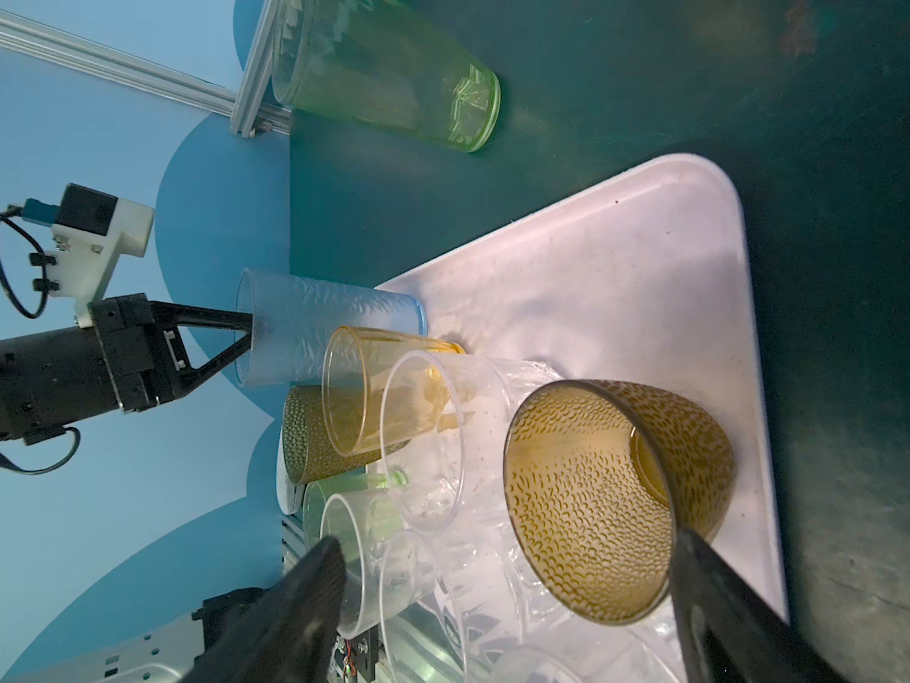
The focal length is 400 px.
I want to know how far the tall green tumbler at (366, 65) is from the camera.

234 millimeters

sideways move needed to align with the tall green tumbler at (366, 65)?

left 74 millimeters

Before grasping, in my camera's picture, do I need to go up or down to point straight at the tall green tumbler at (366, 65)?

up

